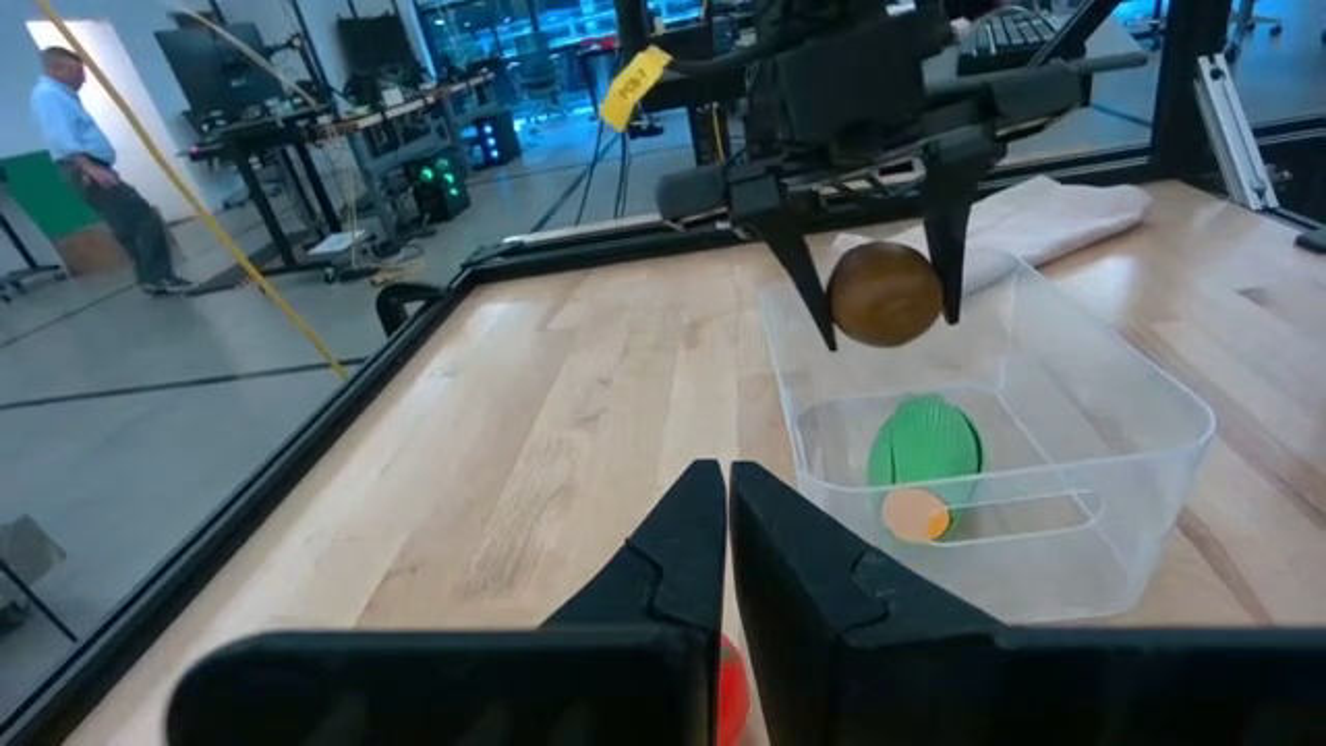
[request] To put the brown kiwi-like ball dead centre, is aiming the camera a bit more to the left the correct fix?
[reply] No.
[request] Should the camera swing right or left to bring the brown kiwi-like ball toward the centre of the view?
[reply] Right.
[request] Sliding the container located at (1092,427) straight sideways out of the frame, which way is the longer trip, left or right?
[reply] Left.
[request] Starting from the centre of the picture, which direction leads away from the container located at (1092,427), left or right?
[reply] Left.
